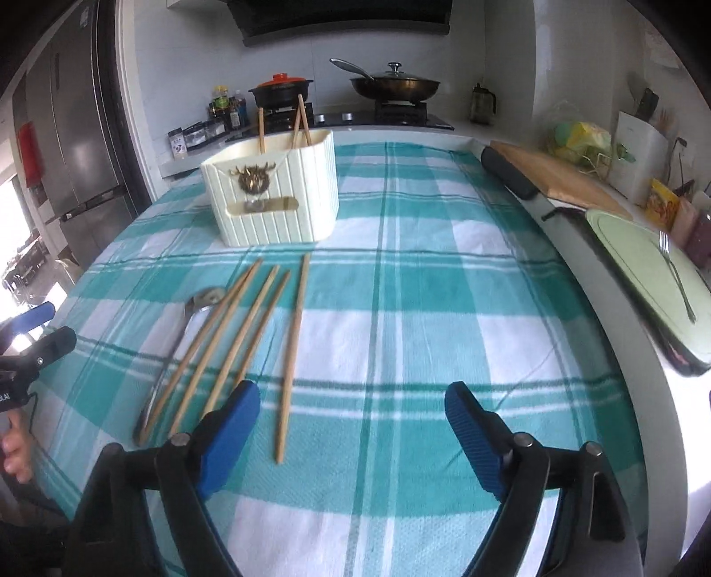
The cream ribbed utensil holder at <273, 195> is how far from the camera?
roughly 29.2 centimetres

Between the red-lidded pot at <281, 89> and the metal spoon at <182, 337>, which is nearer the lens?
the metal spoon

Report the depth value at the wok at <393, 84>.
roughly 64.5 centimetres

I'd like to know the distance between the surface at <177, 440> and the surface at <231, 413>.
roughly 2.3 centimetres

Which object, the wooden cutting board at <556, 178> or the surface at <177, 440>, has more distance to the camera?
the wooden cutting board at <556, 178>

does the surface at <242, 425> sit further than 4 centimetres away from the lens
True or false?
true

